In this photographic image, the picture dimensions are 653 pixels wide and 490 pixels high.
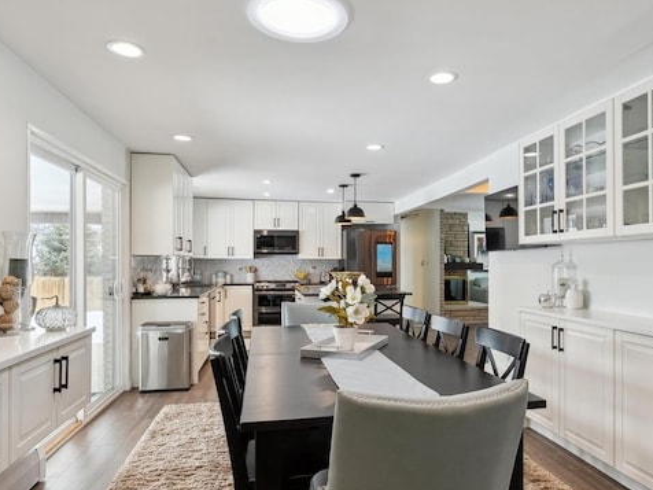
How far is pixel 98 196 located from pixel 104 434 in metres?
1.98

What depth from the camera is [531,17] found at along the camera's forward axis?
6.30ft

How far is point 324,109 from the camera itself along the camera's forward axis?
10.4ft

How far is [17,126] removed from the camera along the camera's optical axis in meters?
2.57

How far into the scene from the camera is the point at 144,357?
14.4 ft

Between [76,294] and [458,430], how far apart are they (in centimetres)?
340

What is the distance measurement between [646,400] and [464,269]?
6894 mm

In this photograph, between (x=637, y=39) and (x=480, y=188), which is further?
(x=480, y=188)

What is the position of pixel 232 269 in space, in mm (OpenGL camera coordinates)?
(-1655, -448, -7876)

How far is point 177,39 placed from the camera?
2.25 meters

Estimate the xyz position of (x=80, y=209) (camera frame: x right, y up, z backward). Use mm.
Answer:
(-1934, 277, -3585)

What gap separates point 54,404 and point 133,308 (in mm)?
2459

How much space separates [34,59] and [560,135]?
339 cm

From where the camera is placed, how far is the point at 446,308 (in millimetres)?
8323

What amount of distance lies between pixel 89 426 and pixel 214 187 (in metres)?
3.85

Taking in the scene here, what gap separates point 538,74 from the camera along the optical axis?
2491 millimetres

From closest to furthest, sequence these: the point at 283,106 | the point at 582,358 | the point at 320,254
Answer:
the point at 582,358 → the point at 283,106 → the point at 320,254

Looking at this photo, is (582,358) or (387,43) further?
(582,358)

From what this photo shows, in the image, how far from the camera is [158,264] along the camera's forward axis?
517 centimetres

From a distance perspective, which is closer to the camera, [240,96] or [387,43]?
[387,43]

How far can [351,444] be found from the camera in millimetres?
1049

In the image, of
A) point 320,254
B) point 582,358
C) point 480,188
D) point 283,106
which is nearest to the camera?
point 582,358

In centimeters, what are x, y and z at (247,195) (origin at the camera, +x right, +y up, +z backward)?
(-129, 82, -738)
